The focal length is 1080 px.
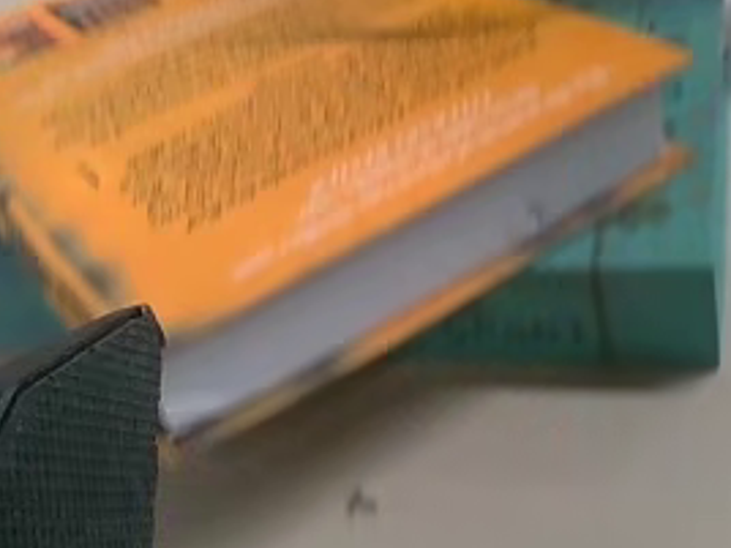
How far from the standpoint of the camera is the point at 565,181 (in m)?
0.254

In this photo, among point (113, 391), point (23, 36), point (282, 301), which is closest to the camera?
point (113, 391)

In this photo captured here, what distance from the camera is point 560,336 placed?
264 millimetres

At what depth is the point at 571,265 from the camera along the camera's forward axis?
0.254 metres

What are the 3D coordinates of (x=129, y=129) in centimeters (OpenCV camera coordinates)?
(-6.2, -3.8, 28.3)

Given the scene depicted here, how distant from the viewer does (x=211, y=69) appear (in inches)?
11.93

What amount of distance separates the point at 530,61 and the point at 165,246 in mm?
106

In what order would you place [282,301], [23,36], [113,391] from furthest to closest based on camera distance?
[23,36] → [282,301] → [113,391]

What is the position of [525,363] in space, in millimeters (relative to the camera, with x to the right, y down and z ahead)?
(39, 22, 266)

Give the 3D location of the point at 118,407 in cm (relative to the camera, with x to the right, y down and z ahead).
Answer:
(-2.2, 1.2, 9.9)

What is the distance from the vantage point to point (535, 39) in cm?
28.2

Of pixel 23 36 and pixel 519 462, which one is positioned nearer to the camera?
pixel 519 462

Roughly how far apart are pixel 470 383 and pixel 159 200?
0.086 m

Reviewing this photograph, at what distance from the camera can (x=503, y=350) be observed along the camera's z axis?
269 millimetres

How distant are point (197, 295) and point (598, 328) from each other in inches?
3.92

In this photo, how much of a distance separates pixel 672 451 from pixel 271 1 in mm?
181

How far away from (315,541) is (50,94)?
0.509 feet

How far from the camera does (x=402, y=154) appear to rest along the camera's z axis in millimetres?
251

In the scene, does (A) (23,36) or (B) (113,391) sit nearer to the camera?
(B) (113,391)

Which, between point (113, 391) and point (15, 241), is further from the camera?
point (15, 241)

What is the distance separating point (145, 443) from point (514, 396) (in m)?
0.165

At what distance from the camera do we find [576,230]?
0.262 metres

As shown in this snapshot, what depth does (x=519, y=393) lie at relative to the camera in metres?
0.258
